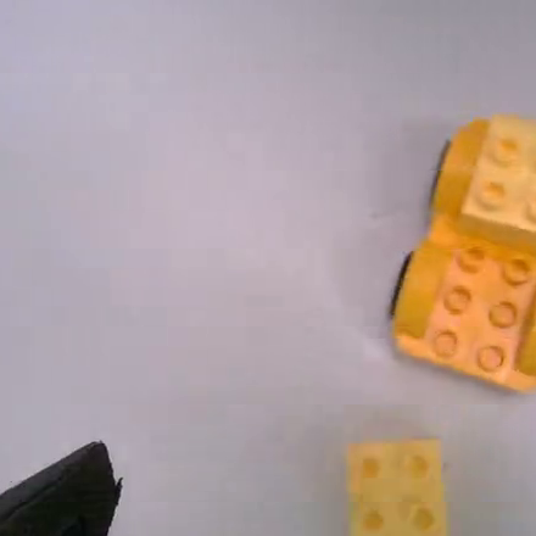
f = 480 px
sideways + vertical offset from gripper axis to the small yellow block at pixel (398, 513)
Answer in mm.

Move the gripper 20 mm right and 58 mm down.

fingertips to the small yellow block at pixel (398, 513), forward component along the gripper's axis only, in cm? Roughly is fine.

I'd say 4 cm.

